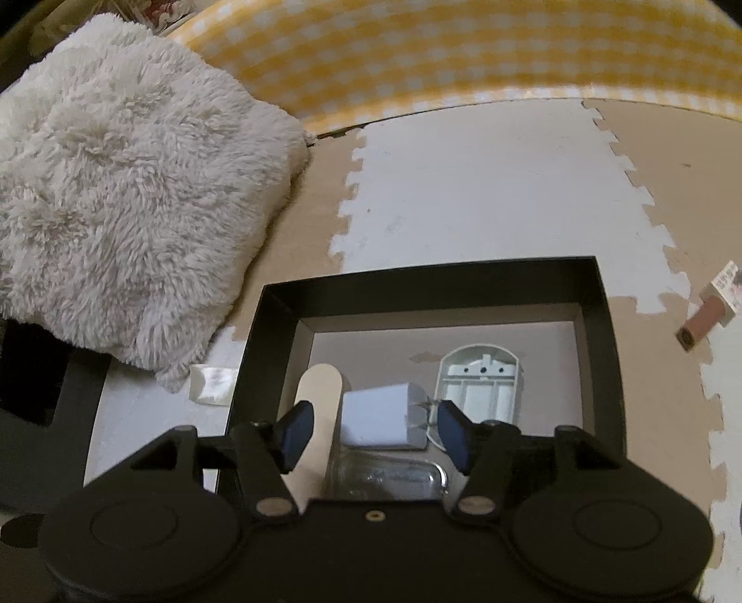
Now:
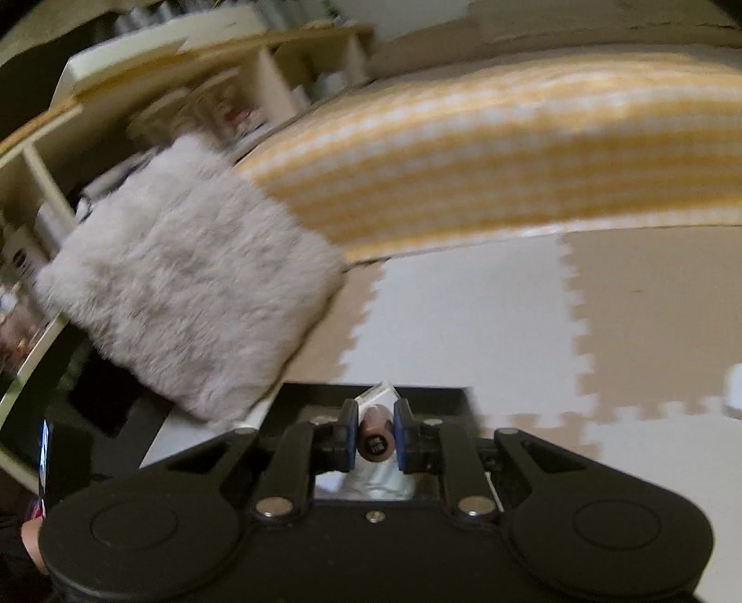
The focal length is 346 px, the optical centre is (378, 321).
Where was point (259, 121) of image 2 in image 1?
[183, 10]
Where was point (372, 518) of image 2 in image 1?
on the gripper
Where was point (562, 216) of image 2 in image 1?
[582, 80]
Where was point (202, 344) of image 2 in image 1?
[130, 258]
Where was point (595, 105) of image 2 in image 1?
out of view
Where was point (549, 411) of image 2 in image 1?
[645, 292]
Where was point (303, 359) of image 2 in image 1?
[276, 256]
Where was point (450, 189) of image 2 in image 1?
[455, 34]
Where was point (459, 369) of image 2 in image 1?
[516, 243]
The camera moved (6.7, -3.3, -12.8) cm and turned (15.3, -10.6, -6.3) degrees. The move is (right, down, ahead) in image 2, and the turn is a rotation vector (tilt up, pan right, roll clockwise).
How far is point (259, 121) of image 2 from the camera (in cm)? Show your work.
Same point in image 1: (183, 10)
Lens distortion: too large to triangulate
Depth ~ 78.5 cm
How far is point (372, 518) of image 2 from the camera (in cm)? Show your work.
Same point in image 1: it moves with the camera, so can't triangulate
Depth ~ 5.5 cm
